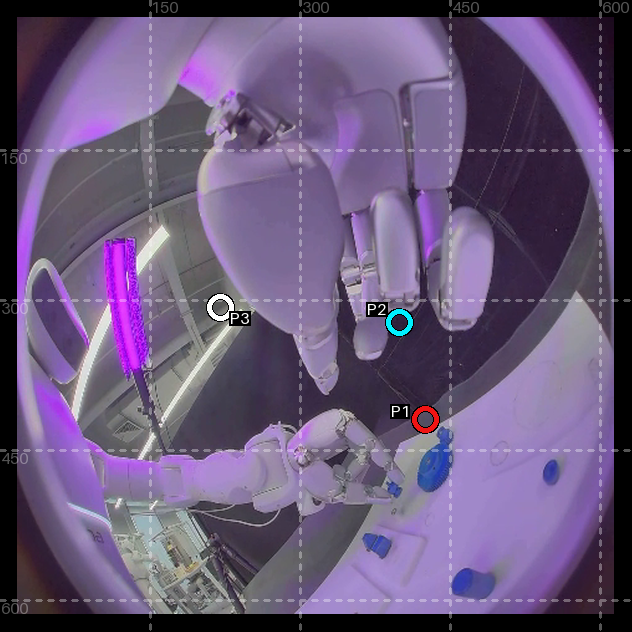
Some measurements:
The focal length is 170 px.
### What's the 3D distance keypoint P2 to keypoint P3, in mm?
Straight line: 2976 millimeters.

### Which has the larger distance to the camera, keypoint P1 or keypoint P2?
It would be keypoint P2.

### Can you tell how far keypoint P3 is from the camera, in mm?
Roughly 2758 millimeters.

